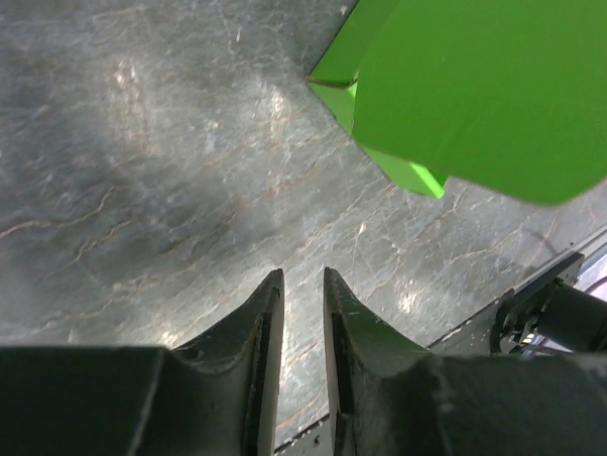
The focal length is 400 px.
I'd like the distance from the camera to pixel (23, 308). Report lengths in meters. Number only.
0.111
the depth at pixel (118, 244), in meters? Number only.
0.122
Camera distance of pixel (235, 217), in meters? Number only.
0.146
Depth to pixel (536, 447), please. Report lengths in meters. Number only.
0.028
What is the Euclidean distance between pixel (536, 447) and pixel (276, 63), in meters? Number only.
0.129
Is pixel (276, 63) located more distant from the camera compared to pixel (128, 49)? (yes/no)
yes
